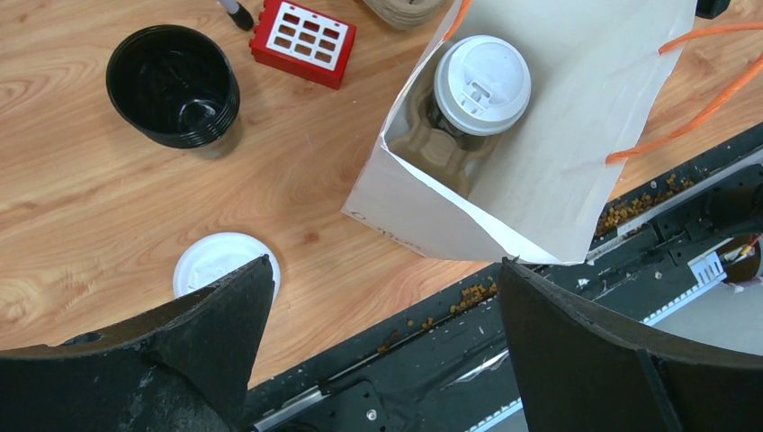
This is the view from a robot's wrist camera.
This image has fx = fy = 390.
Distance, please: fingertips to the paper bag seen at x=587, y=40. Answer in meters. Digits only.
0.280
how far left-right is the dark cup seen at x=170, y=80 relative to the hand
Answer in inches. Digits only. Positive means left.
+7.6
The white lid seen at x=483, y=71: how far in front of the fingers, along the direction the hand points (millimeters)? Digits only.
239
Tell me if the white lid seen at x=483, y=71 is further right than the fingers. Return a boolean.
True
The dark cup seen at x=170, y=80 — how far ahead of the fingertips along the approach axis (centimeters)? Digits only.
23.1
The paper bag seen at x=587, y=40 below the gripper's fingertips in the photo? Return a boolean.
False
